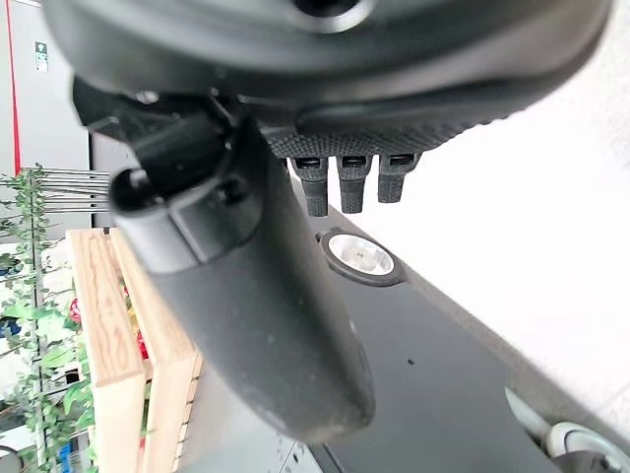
### Which is farther away in this picture, point [283, 301] or point [276, 436]?
A: point [276, 436]
B: point [283, 301]
A

### Is the gap between the camera and point [179, 384] smaller than 60 centimeters?
A: No
B: Yes
B

### Pick the farther one: point [290, 123] or point [212, 386].
A: point [290, 123]
B: point [212, 386]
B

### Estimate how far point [179, 384] lies from point [600, 406] in the physical scene.
A: 64.2 centimeters
B: 34.5 centimeters
C: 119.4 centimeters
D: 222.0 centimeters
A

### Depth estimate for point [201, 301], please.
A: 6.0 centimeters
B: 10.0 centimeters
A

### Give the 3D distance separating point [276, 436] and point [283, 301].
A: 52.4 centimeters
B: 81.9 centimeters
C: 33.6 centimeters
C

